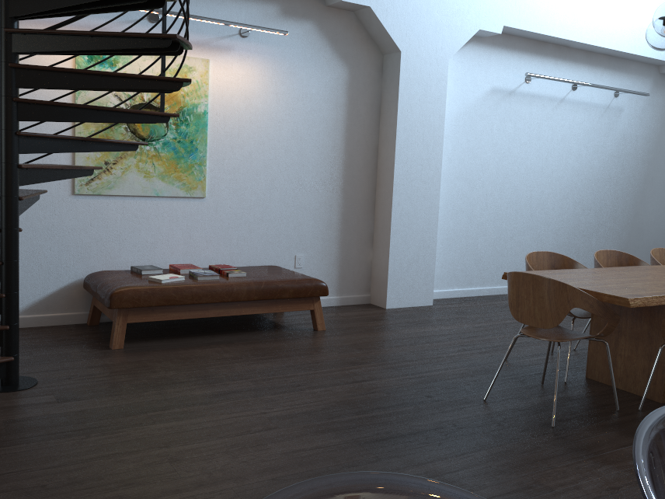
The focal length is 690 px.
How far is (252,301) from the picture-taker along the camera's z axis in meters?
5.57

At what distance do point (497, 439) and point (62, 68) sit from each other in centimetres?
316

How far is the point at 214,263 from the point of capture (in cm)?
628

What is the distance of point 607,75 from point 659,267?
4.28m

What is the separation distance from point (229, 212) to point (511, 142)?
356cm

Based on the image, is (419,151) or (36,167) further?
(419,151)

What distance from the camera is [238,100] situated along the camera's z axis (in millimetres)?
6209

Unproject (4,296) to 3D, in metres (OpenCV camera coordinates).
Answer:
(-1.89, 0.27, 4.04)

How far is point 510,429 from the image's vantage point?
12.3ft

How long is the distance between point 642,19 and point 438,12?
12.1ft

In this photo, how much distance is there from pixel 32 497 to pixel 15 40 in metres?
2.48

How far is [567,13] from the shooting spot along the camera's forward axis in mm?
7731

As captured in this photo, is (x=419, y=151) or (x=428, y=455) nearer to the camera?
(x=428, y=455)

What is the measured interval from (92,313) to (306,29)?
3186mm

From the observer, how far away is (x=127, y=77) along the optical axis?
4.06 metres

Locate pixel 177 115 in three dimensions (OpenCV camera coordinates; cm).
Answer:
(-100, -87, 451)

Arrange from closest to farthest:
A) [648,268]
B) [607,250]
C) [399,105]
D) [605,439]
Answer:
[605,439] < [648,268] < [607,250] < [399,105]

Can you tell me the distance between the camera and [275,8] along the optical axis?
627cm

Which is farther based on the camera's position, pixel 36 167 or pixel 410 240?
pixel 410 240

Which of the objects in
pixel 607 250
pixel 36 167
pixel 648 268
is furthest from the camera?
pixel 607 250

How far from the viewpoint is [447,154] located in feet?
24.6

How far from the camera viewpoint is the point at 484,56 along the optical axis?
7580 mm

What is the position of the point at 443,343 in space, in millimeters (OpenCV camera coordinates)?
(917, 769, 5636)
